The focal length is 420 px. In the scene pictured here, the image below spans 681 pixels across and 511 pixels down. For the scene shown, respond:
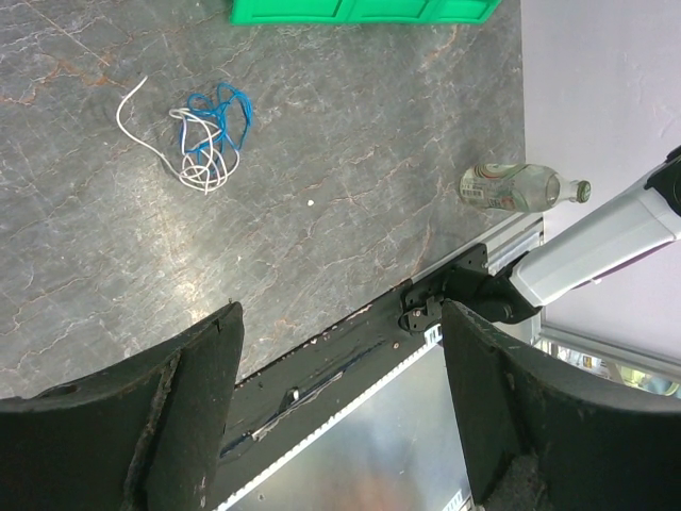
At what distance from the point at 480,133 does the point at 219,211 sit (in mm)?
428

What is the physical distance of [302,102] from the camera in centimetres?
42.2

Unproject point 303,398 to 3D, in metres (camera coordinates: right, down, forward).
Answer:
(-0.051, 0.166, 0.485)

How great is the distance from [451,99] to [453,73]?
0.110ft

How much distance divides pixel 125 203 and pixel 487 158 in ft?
1.722

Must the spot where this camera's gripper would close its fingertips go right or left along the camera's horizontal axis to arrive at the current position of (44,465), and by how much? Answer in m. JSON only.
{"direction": "left", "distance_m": 0.038}

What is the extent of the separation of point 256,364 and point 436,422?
375 millimetres

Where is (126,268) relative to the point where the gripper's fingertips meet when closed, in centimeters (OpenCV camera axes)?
(-17.9, -0.9, 19.2)

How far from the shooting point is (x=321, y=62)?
0.428 metres

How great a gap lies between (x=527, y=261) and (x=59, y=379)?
0.483 metres

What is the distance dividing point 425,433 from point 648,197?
1.549 feet

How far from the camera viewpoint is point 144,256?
0.348 metres

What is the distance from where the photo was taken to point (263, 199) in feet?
1.352

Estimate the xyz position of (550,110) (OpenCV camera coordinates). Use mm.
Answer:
(351, -253, 715)

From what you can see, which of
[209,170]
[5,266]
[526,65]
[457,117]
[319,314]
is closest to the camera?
[5,266]

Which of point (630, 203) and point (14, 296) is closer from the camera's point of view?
point (14, 296)

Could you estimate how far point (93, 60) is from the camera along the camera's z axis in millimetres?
302

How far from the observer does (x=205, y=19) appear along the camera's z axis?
347 millimetres

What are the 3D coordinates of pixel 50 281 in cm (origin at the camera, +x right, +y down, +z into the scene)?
(-22.1, 1.9, 30.8)

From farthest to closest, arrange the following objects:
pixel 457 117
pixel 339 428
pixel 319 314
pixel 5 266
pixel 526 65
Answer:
pixel 526 65 → pixel 457 117 → pixel 339 428 → pixel 319 314 → pixel 5 266

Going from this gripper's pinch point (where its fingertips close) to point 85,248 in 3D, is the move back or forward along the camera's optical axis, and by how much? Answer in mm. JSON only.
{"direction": "forward", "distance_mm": 170}

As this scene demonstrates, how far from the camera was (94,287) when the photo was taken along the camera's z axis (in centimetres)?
32.8

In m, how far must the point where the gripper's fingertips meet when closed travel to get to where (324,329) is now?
0.351

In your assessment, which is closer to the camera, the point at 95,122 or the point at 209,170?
the point at 95,122

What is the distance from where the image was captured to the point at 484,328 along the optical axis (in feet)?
0.379

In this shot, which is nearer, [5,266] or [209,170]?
[5,266]

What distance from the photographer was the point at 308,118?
0.429m
